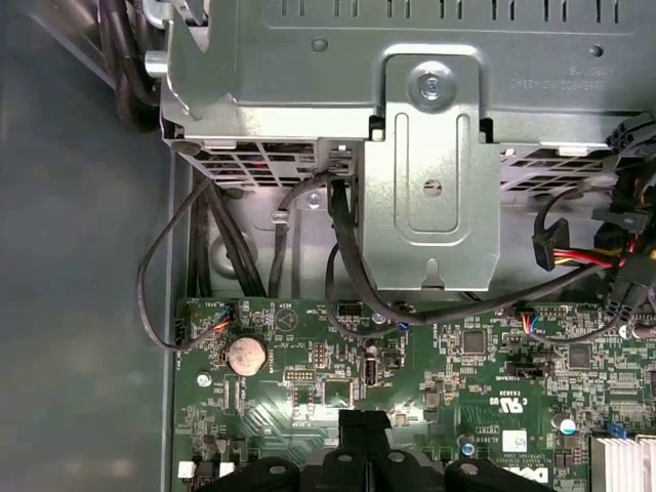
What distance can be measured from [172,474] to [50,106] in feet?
0.62

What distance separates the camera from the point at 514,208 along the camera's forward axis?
239mm

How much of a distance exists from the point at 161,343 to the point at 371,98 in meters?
0.14

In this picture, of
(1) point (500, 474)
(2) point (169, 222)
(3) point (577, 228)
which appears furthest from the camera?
(3) point (577, 228)

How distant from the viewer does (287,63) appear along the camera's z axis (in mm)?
144

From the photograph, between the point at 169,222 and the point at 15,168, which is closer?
the point at 15,168

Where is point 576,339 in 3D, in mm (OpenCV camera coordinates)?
(131, 47, 212)

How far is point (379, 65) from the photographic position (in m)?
0.14

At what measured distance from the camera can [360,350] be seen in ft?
0.72

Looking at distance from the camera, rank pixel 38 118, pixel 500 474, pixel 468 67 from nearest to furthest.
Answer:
pixel 500 474 < pixel 38 118 < pixel 468 67

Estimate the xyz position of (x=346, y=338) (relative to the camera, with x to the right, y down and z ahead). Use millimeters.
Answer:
(10, 47, 221)

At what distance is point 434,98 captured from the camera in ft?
0.47

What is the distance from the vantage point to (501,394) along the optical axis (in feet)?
0.72

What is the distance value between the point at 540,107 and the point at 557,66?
1.6cm

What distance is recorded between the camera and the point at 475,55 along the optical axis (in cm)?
14.4

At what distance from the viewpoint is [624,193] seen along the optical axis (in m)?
0.16

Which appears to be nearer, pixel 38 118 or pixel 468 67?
pixel 38 118

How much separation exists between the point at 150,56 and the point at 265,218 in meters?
0.16

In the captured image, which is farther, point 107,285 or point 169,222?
point 169,222

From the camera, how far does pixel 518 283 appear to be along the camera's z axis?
0.773 ft

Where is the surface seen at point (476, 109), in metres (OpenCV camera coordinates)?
(0.053, -0.051, 0.143)

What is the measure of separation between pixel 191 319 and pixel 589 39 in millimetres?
218

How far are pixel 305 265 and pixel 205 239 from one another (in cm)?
6.1
